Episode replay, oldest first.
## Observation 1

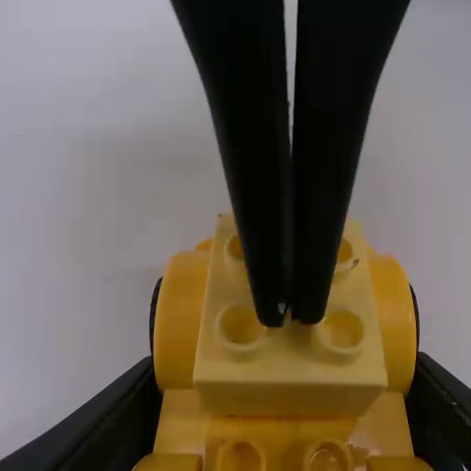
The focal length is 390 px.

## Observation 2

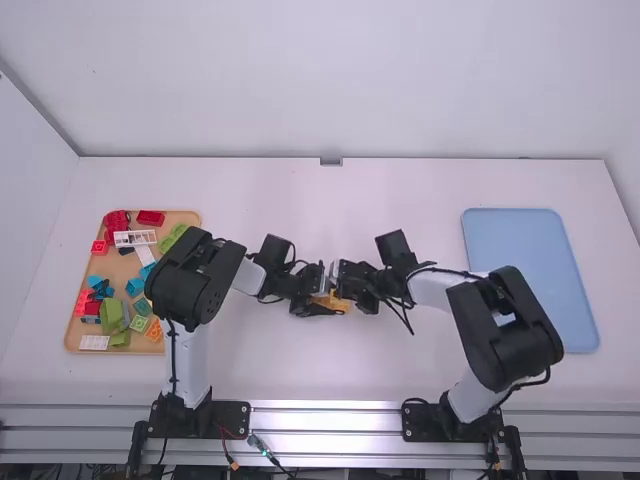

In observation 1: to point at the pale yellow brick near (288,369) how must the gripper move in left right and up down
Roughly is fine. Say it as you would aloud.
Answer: zero centimetres to the right, three centimetres up
